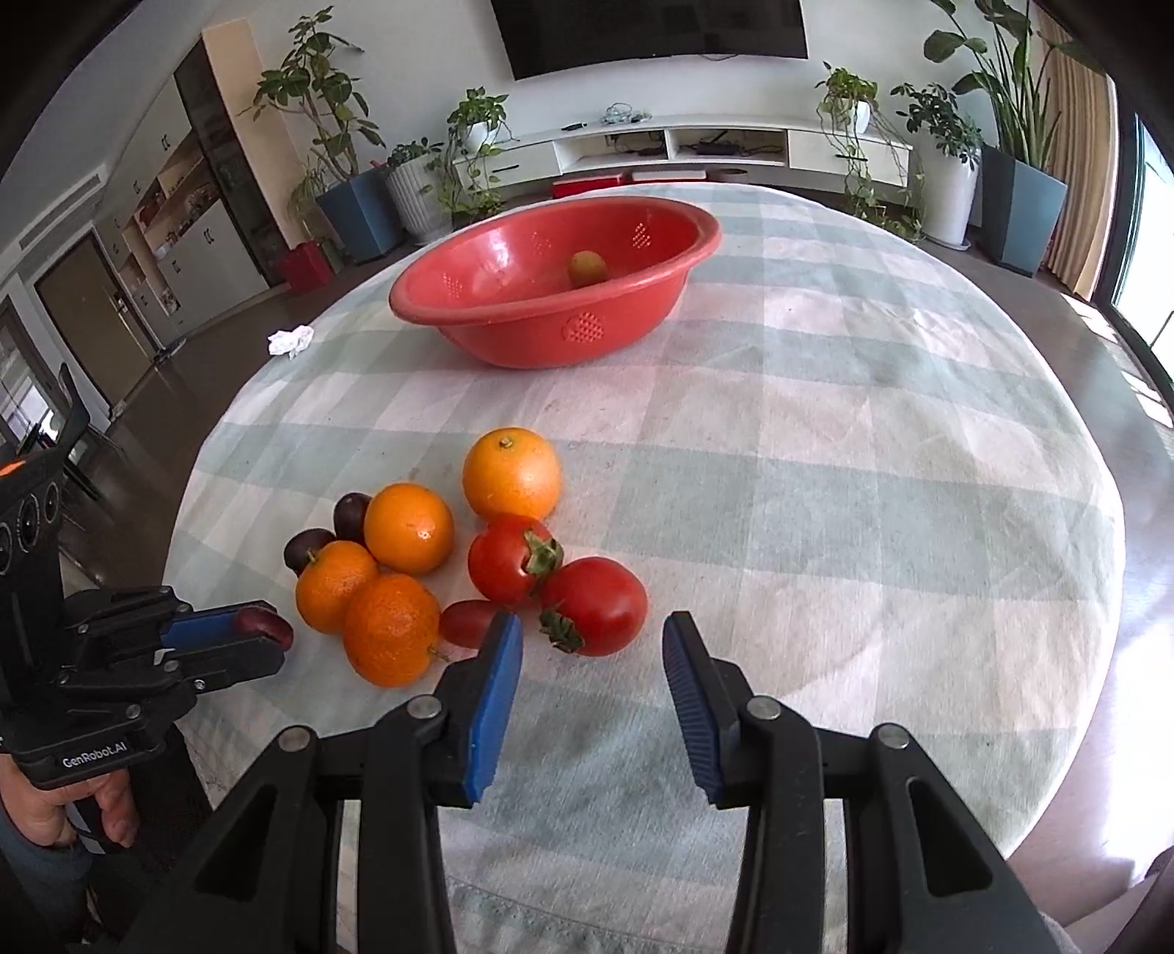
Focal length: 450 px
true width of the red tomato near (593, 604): 3 centimeters
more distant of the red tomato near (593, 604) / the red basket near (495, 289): The red basket
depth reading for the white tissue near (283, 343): 34 centimeters
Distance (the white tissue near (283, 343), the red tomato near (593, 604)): 40 centimeters
